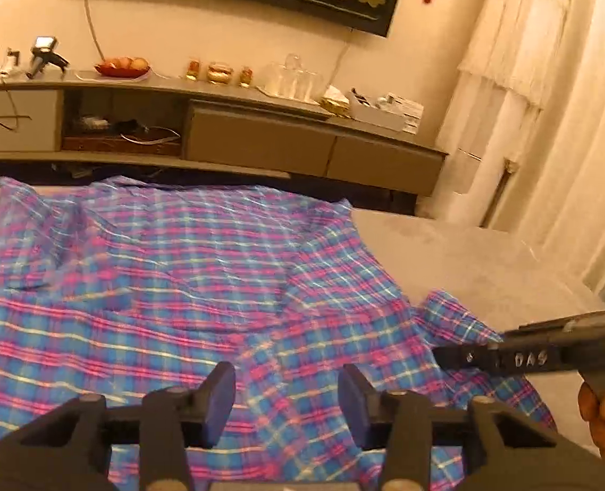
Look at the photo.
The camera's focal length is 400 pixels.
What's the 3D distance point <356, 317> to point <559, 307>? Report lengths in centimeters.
32.4 centimeters
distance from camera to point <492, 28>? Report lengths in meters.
1.458 meters
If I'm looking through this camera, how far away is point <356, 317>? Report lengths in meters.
0.271 meters
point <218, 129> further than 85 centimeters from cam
yes
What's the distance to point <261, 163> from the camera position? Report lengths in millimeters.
1452 millimeters
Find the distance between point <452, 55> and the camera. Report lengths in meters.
1.736 meters
